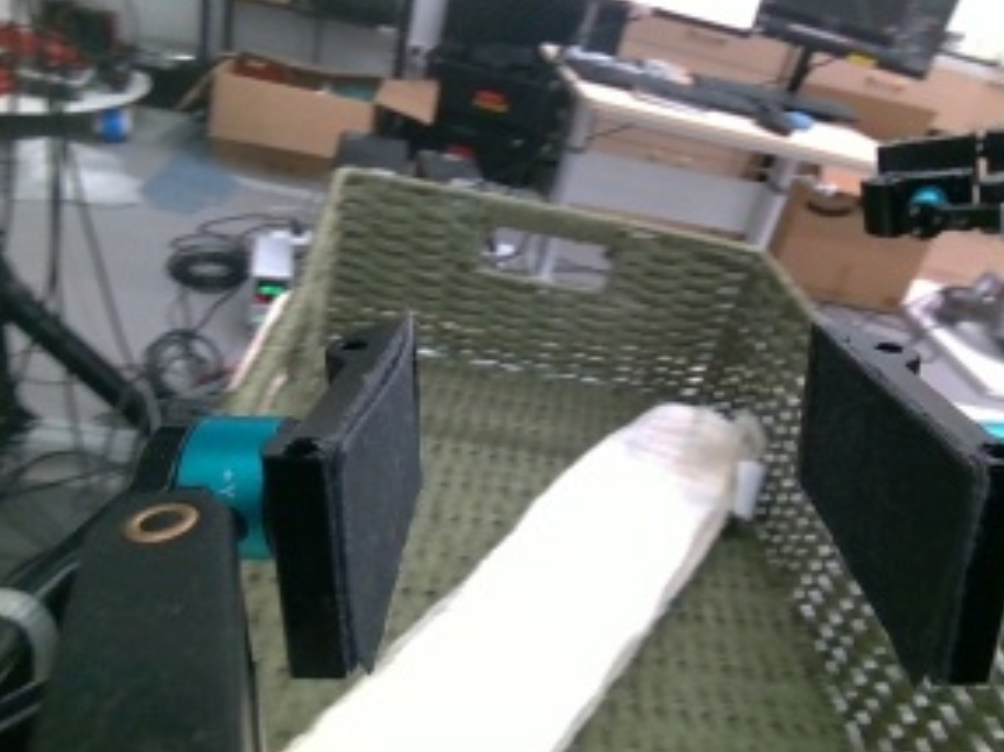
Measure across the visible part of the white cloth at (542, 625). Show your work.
True size ≈ 6.9 cm
Opposite edges: (482, 564), (603, 686)
Apparent size = sqrt((603 - 482)^2 + (686 - 564)^2) = 172 px
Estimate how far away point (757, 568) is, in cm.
38.4
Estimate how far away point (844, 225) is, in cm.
249.0
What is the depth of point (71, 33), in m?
2.57
